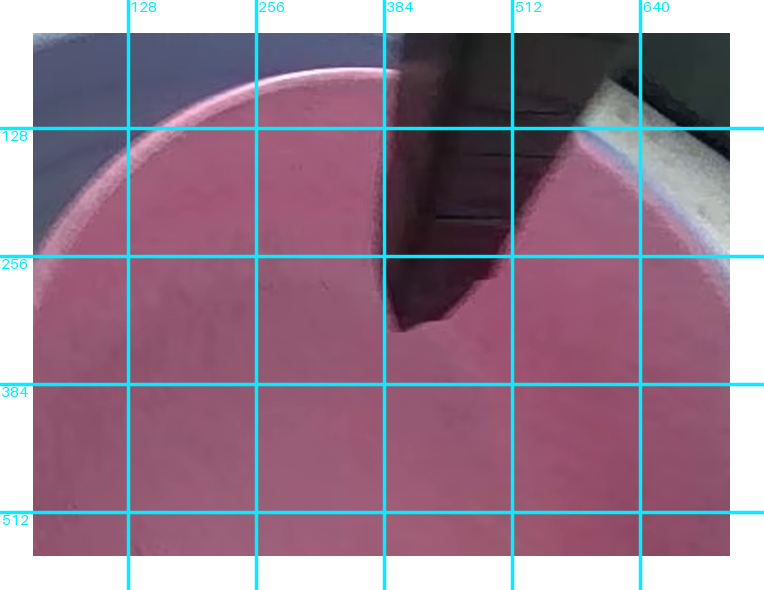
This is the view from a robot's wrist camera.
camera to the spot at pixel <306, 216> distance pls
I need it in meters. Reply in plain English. The spot at pixel <306, 216> sits about 0.196 meters away.
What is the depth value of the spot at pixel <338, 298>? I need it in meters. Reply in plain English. It's roughly 0.199 meters from the lens.
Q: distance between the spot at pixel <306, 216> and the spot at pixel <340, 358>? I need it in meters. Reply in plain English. That's roughly 0.026 meters.
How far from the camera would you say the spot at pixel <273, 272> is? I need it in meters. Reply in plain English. About 0.194 meters from the camera.
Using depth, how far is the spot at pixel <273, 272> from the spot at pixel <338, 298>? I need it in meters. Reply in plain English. ~0.013 meters
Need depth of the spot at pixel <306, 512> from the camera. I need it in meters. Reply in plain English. It's about 0.183 meters away.
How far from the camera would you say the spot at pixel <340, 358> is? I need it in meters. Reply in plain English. Approximately 0.196 meters.
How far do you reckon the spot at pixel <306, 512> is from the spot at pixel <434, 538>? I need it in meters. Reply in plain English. My estimate is 0.025 meters.
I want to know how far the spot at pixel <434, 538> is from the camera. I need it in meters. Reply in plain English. Depth: 0.194 meters.
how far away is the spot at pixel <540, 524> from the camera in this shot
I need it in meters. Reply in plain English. Looks like 0.204 meters.
